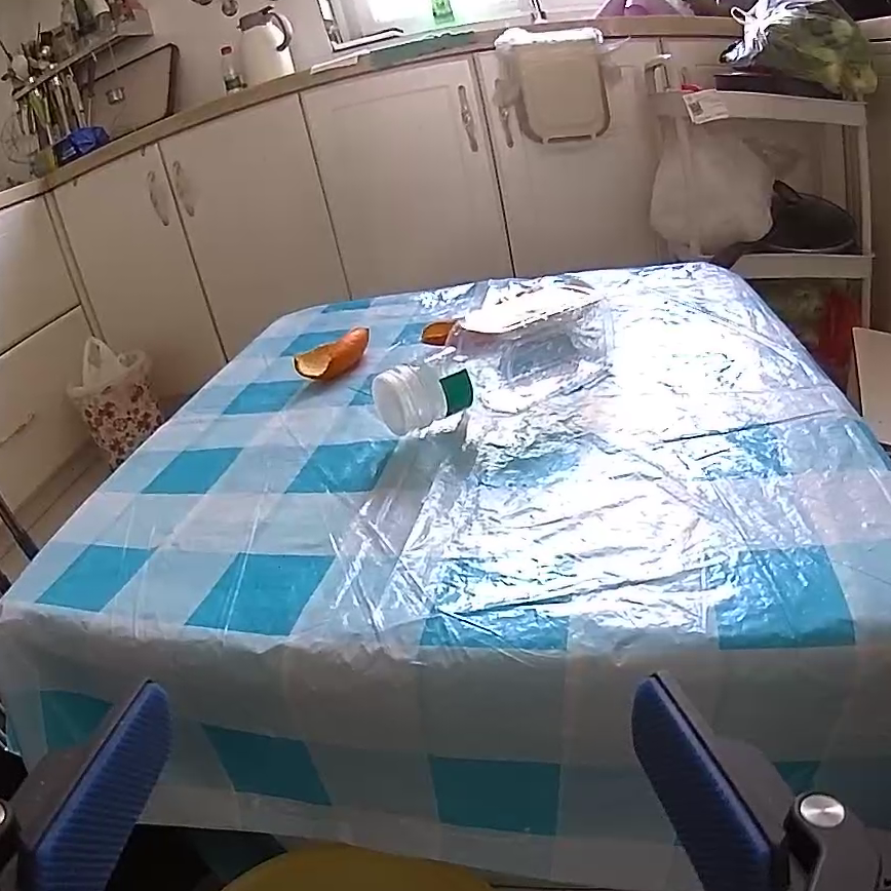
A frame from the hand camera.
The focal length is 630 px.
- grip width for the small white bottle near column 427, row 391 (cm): 4
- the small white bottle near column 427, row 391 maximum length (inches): 2
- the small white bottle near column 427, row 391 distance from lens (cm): 35
